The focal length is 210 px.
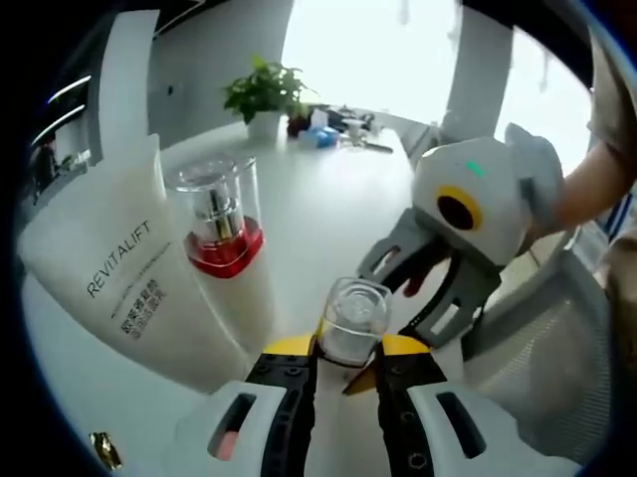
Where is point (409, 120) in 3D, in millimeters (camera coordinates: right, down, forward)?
(693, -1213, 1729)

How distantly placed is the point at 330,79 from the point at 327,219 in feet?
6.592

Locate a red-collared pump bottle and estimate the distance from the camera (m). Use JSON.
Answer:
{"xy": [224, 248], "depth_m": 0.088}

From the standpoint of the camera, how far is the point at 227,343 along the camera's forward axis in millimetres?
101

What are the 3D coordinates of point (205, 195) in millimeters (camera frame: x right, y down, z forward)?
(-54, -20, 71)

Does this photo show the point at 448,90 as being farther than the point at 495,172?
Yes

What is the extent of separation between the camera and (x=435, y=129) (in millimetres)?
1620

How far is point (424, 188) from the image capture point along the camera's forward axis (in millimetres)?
107

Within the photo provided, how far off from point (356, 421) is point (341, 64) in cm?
231.7

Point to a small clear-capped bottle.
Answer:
(353, 320)

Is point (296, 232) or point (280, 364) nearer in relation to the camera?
point (280, 364)

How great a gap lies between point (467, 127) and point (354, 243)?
2.067 m

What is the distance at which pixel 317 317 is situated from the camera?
0.682 feet

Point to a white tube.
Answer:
(119, 278)

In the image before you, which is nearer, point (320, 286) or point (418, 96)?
point (320, 286)

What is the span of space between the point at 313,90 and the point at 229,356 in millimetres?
1016

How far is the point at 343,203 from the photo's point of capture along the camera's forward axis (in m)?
0.398

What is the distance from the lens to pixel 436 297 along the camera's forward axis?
0.127 metres

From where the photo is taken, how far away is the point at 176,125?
5.632 feet

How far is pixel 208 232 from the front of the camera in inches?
3.17
